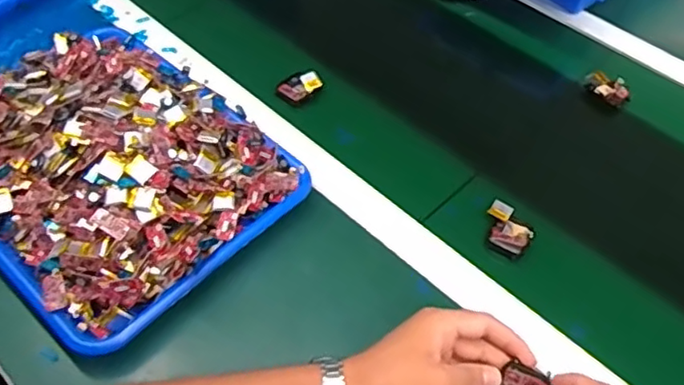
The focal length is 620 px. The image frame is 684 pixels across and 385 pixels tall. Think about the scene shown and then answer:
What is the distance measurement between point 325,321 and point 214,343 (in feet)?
0.31

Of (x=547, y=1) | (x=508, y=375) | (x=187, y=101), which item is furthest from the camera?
(x=547, y=1)

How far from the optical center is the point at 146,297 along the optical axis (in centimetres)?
49.2

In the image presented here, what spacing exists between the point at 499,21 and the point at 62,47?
1.765 ft

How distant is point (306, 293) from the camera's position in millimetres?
537

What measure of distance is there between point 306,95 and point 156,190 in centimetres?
22.3

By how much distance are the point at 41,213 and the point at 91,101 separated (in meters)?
0.12

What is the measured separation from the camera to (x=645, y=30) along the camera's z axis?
0.83 m

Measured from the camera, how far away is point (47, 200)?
503 mm

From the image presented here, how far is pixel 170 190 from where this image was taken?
1.696 ft

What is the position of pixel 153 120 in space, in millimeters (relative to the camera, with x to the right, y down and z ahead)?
(-168, -64, 549)

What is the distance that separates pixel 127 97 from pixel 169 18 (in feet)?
0.67

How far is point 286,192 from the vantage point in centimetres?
56.0

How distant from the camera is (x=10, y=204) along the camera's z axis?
1.702 ft

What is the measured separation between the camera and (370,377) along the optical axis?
42.0 centimetres

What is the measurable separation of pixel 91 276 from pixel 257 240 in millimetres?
137

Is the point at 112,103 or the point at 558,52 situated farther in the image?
the point at 558,52

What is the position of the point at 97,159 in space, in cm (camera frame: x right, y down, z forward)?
(-20.2, -2.8, 50.9)

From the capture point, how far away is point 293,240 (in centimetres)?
54.8

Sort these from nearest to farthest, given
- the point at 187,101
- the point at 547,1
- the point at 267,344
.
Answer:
the point at 267,344
the point at 187,101
the point at 547,1

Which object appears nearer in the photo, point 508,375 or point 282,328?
point 508,375

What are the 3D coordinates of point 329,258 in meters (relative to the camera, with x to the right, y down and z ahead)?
(-0.011, 0.058, 0.546)

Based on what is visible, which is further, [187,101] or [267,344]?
[187,101]
